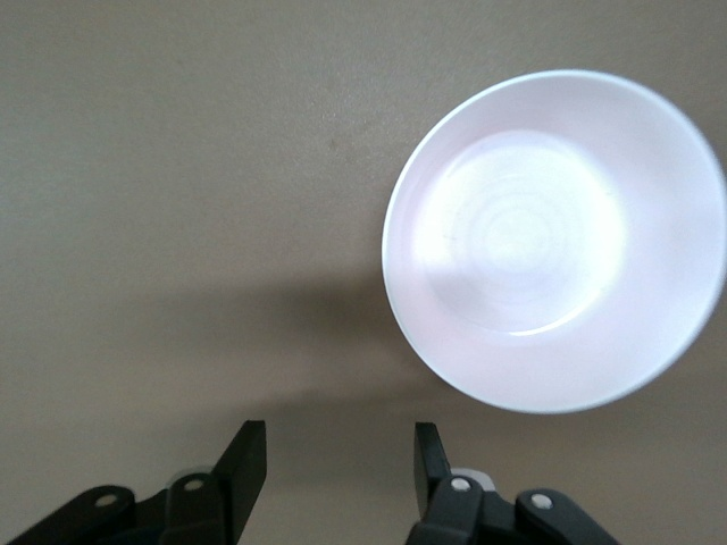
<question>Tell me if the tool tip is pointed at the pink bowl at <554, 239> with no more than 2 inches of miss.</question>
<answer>no</answer>
